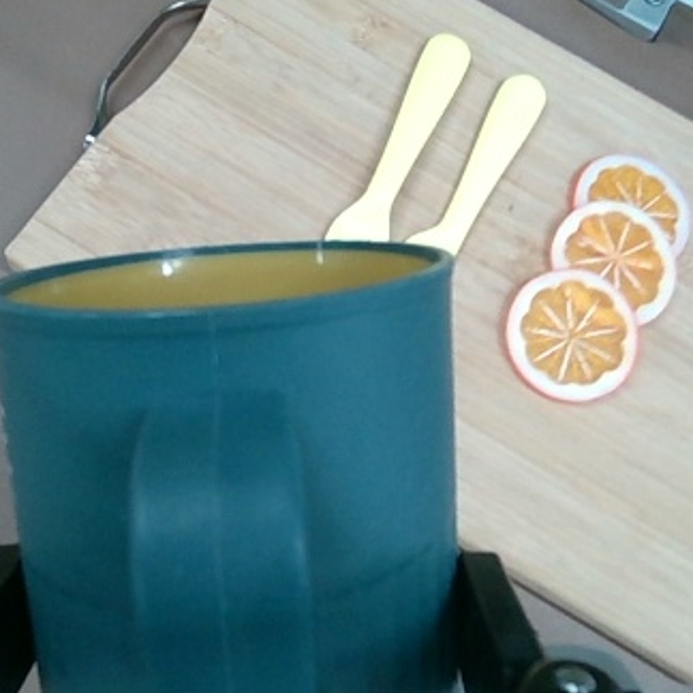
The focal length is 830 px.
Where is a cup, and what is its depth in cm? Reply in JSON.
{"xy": [232, 413], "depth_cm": 10.0}
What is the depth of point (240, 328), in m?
0.101
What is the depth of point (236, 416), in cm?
10.0
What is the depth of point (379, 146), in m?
0.377
